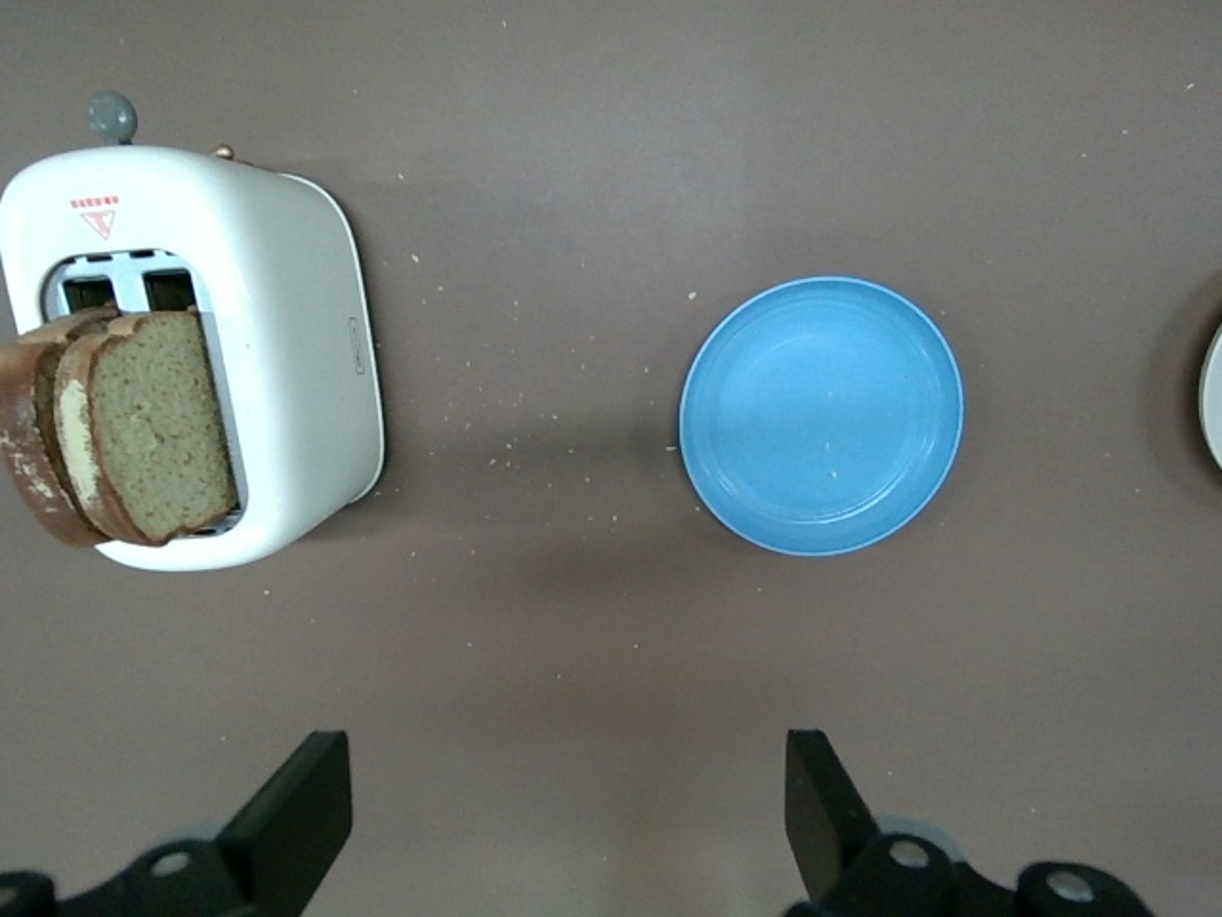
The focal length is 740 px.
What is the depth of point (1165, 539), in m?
0.559
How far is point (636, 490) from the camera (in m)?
0.558
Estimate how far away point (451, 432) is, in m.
0.550
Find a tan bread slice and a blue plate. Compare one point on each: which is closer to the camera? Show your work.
Tan bread slice: pixel (138, 411), depth: about 33.9 cm
Blue plate: pixel (821, 411), depth: about 53.5 cm
Compare the depths: 33.9 < 53.5
Answer: tan bread slice
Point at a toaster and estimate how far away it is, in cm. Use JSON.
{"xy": [142, 228], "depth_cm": 36.2}
